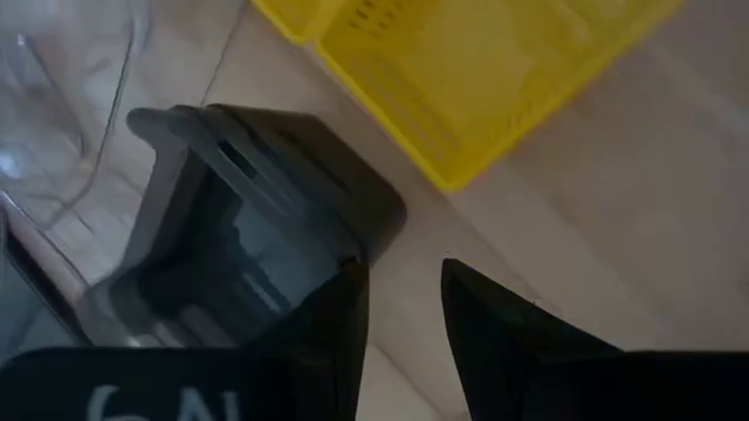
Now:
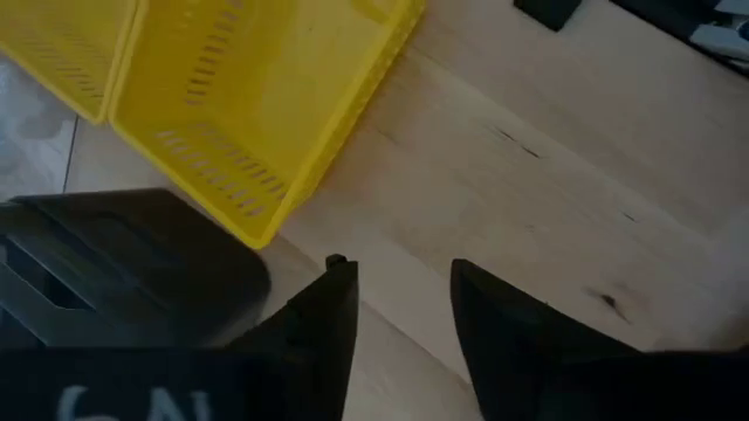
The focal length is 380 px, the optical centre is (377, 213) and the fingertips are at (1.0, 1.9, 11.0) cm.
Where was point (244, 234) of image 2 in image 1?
[435, 174]
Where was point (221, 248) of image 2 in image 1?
[375, 182]
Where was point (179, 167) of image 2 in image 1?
[375, 98]
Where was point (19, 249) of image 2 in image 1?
[239, 154]
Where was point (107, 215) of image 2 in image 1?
[285, 134]
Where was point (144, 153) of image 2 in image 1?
[343, 77]
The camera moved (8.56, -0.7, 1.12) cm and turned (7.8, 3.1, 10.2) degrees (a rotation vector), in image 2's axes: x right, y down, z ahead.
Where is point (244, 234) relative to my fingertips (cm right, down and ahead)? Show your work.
In image 1: (435, 174)
Lens distortion: small
Without the rotation = (435, 174) rotated by (-7.8, -3.1, -10.2) degrees = (411, 218)
Parallax in x = 411 - 244 = 167 px
Pixels from centre = 411 - 377 = 34 px
Depth = (focal length * move right - pixels from centre * move ahead) / parallax = (380 * 8.56 - 34 * 1.12) / 167 = (3252.8 - 38.08) / 167 = 3214.72 / 167 = 19.2 cm
Right of the camera = (x - centre x) * depth / focal length = (244 - 377) * 19.2 / 380 = -6.7 cm
Down from the camera = (y - centre y) * depth / focal length = (234 - 213) * 19.2 / 380 = 1.1 cm
Offset = (right, down, depth) - fingertips = (-6.7, 1.1, 19.2) - (1.0, 1.9, 11.0) = (-7.7, -0.8, 8.2) cm
Between the fingers? no
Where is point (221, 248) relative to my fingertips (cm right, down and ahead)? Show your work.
In image 1: (375, 182)
Lens distortion: small
Without the rotation = (375, 182) rotated by (-7.8, -3.1, -10.2) degrees = (354, 236)
Parallax in x = 354 - 221 = 133 px
Pixels from centre = 354 - 377 = -23 px
Depth = (focal length * move right - pixels from centre * move ahead) / parallax = (380 * 8.56 - (-23) * 1.12) / 133 = (3252.8 - (-25.76)) / 133 = 3278.56 / 133 = 24.7 cm
Right of the camera = (x - centre x) * depth / focal length = (221 - 377) * 24.7 / 380 = -10.1 cm
Down from the camera = (y - centre y) * depth / focal length = (248 - 213) * 24.7 / 380 = 2.3 cm
Offset = (right, down, depth) - fingertips = (-10.1, 2.3, 24.7) - (1.0, 1.9, 11.0) = (-11.1, 0.4, 13.7) cm
Between the fingers? no
